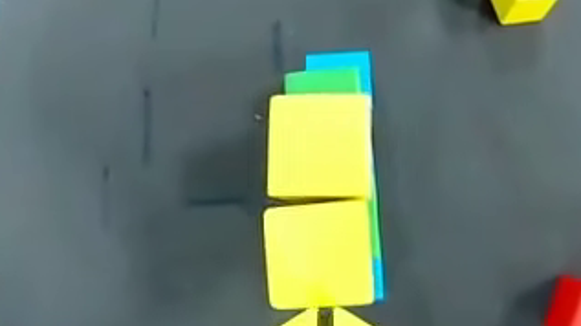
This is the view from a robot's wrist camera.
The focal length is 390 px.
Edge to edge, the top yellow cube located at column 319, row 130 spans 0.030m.
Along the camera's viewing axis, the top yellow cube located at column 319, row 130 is 0.113m out.
